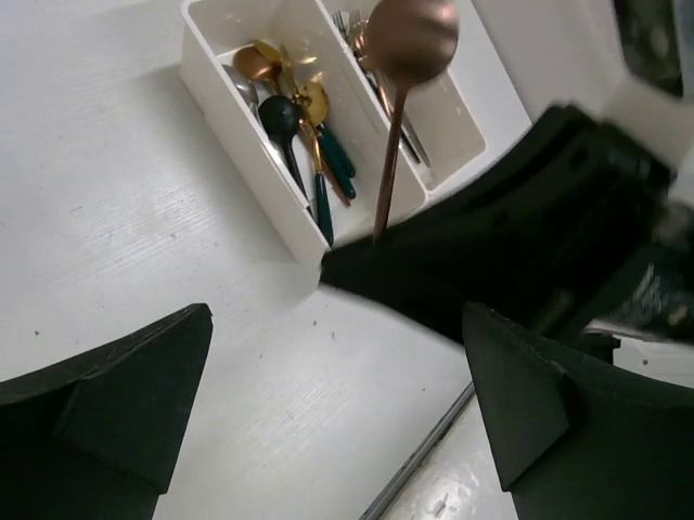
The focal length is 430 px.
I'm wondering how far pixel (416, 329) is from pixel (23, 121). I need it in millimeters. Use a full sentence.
The segment joining pixel (23, 121) and pixel (416, 329) has a length of 458 mm.
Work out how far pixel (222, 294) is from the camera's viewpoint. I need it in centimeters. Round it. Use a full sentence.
From where the picture was taken, pixel (222, 294) is about 42 cm away.
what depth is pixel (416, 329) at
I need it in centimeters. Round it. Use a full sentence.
Relative to the camera, pixel (416, 329) sits at a depth of 55 cm.
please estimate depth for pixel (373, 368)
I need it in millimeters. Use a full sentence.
From the lens, pixel (373, 368) is about 503 mm away.
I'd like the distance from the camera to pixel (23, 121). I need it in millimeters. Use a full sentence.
The distance from the camera to pixel (23, 121) is 355 mm.
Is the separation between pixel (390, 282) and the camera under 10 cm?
no
